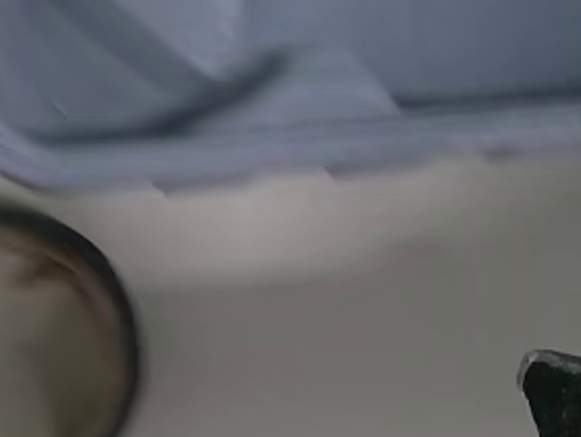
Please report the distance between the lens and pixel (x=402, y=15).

~5.3 in.

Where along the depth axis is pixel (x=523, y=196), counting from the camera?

~5.4 in.

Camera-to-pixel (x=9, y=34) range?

~4.4 in.

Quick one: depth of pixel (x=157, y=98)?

~4.6 in.

